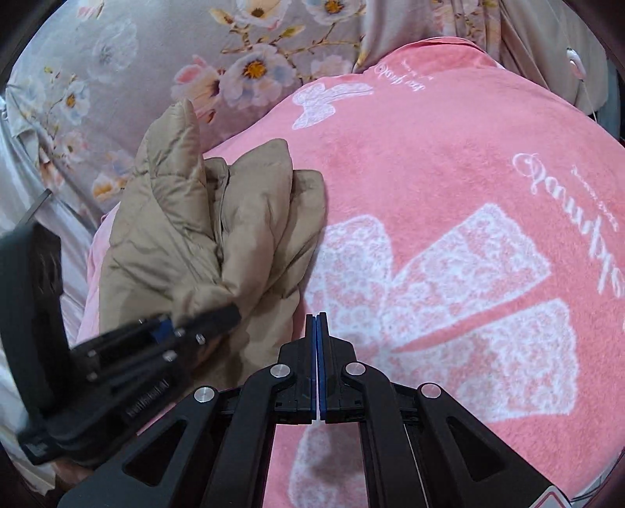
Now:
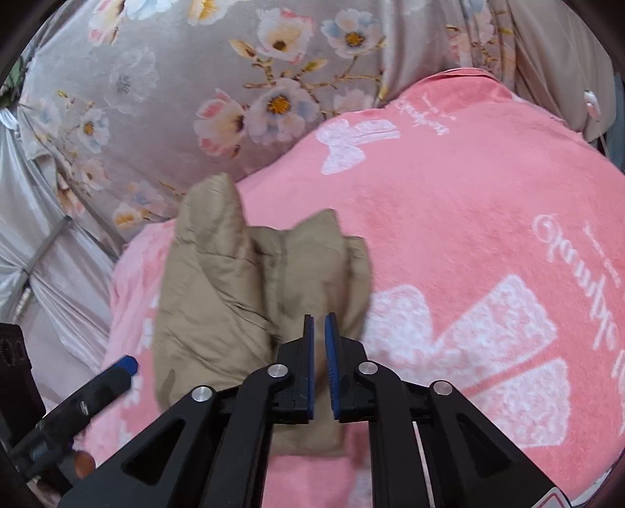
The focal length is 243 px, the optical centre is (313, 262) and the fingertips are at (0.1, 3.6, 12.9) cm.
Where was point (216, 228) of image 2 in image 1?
[170, 149]
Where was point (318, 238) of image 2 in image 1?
[265, 159]
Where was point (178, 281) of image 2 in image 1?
[129, 212]
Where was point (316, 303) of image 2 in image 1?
[251, 213]
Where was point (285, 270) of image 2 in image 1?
[227, 188]
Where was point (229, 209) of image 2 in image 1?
[185, 131]
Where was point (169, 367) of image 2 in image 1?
[115, 302]
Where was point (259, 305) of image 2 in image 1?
[208, 226]
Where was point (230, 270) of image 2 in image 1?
[180, 189]
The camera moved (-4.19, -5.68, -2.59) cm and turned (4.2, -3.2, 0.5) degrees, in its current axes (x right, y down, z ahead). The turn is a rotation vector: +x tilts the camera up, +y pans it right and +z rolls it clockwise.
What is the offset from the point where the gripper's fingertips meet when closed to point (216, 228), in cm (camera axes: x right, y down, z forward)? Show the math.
Same point in image 1: (170, 149)
Lens distortion: too large to triangulate
Depth ~ 21.9 cm
Right of the camera ~ -9.4 cm
Down from the camera ~ -3.2 cm
From the fingertips = (right, down, depth) - fingertips = (-9.4, -3.2, 21.9) - (0.1, 3.6, 12.9) = (-9.5, -6.8, 9.0) cm
Between the fingers? no
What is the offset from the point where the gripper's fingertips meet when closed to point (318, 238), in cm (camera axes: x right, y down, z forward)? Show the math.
Same point in image 1: (265, 159)
Lens distortion: too large to triangulate
Depth ~ 25.8 cm
Right of the camera = (x - centre x) * depth / focal length = (318 - 313) * 25.8 / 243 = 0.5 cm
Down from the camera = (y - centre y) * depth / focal length = (238 - 262) * 25.8 / 243 = -2.5 cm
From the fingertips = (right, down, depth) - fingertips = (0.5, -2.5, 25.8) - (0.1, 3.6, 12.9) = (0.4, -6.1, 12.9) cm
Between the fingers? no
